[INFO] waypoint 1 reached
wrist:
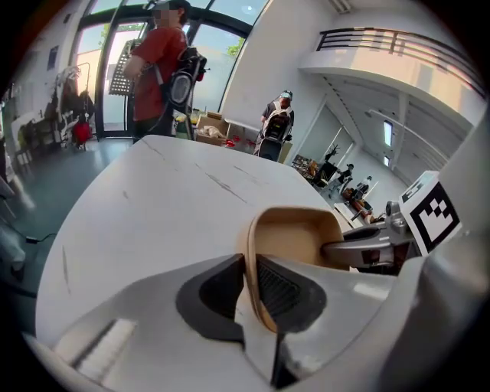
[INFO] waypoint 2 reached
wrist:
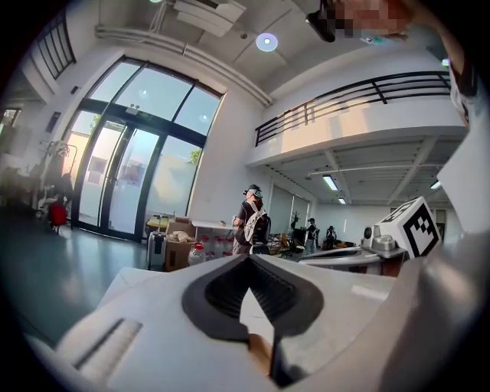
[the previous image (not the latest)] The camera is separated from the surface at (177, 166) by 9.5 inches.
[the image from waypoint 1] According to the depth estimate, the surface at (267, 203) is 10.3 inches from the camera.
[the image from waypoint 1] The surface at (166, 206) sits 6.3 inches from the camera.
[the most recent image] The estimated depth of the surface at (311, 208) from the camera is 202.0 inches.
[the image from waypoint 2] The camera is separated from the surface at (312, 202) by 201.8 inches.
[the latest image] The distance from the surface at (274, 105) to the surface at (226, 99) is 56.2 inches.
